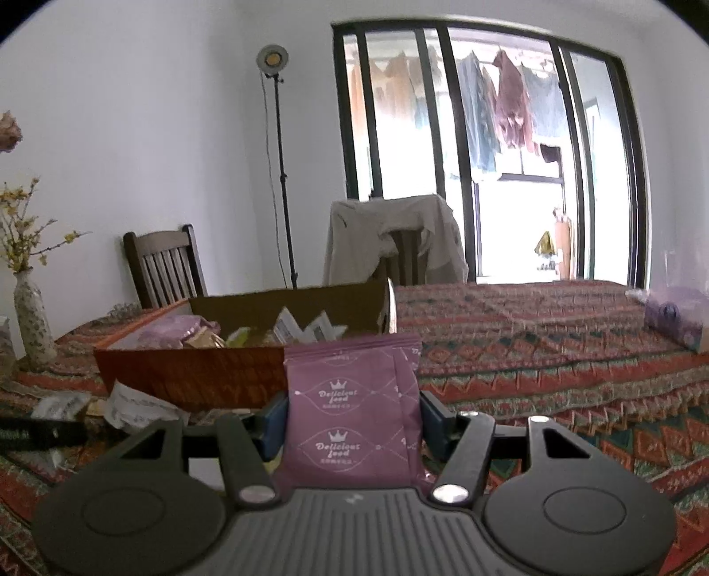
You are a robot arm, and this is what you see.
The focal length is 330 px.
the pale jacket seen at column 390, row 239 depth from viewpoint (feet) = 4
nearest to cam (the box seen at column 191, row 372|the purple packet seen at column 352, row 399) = purple packet
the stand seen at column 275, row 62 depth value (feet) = 4
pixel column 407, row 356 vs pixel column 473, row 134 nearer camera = pixel column 407, row 356
